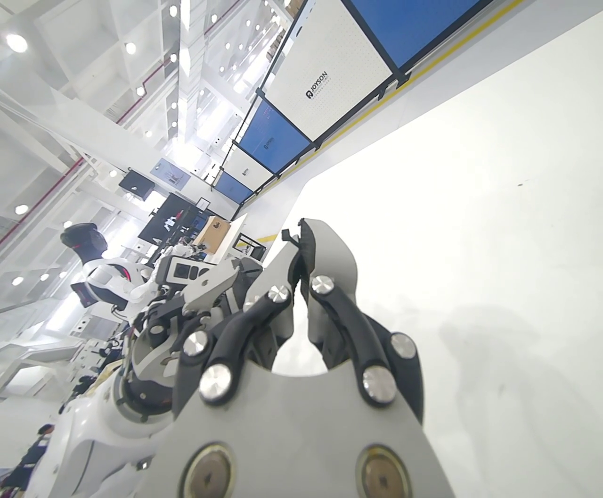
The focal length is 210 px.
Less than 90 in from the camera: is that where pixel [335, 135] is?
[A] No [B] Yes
[A]

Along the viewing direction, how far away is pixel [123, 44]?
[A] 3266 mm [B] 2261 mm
[A]

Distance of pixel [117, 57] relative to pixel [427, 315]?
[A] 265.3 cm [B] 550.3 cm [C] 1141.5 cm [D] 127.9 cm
[B]

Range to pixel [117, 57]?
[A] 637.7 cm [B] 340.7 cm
[B]

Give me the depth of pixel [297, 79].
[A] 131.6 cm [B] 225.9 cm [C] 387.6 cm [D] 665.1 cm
[B]

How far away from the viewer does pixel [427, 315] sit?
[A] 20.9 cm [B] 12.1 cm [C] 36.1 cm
[A]

